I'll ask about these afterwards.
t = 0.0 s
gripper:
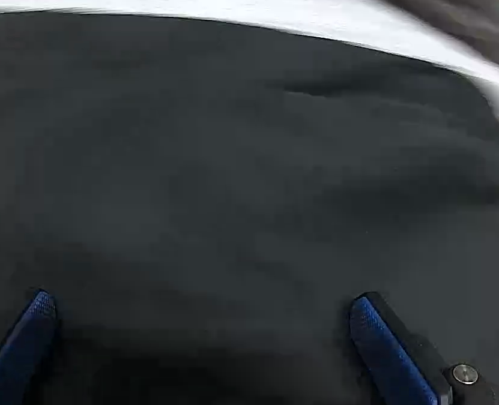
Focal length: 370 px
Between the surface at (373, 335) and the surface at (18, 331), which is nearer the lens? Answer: the surface at (18, 331)
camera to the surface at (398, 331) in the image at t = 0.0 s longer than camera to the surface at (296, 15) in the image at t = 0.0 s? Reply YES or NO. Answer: NO
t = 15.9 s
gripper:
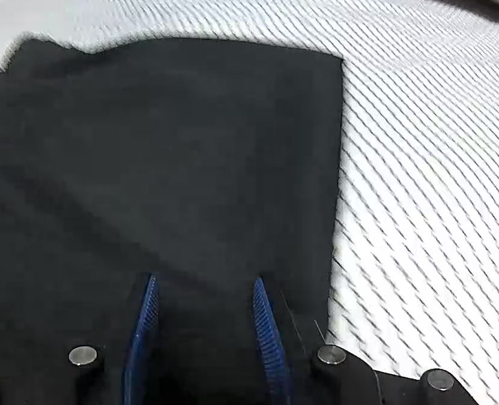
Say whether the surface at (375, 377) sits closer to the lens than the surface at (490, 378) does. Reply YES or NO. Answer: YES
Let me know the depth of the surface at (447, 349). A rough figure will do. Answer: 0.14 m
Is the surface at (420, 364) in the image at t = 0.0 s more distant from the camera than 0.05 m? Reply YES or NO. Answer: YES
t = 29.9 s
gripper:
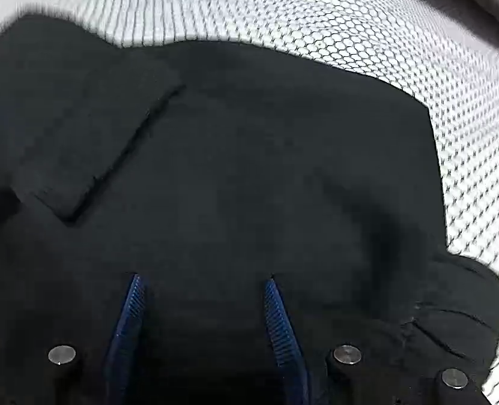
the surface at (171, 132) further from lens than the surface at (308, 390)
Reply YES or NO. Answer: YES
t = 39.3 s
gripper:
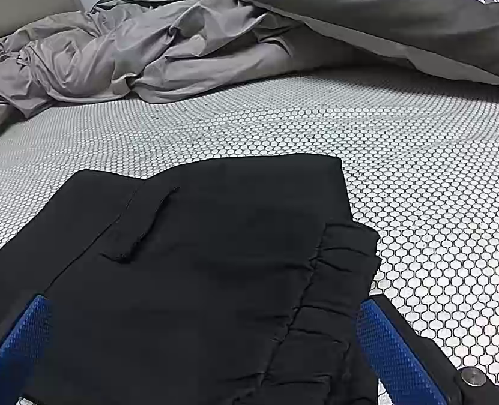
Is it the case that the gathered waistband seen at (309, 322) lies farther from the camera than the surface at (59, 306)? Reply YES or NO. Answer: NO
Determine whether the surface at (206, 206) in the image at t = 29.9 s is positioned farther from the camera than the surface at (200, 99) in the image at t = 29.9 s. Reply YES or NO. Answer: NO
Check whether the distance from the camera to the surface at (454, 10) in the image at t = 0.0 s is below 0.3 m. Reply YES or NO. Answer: NO
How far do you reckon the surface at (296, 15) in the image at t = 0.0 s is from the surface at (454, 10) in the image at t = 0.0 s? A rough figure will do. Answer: 0.25 m
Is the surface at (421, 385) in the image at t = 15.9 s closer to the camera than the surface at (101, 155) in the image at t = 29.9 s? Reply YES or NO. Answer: YES
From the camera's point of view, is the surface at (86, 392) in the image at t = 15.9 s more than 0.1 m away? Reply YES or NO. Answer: NO
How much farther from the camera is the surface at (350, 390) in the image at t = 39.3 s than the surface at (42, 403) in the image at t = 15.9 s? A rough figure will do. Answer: 0.12 m
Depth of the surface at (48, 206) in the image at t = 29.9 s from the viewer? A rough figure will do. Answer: 0.15 m
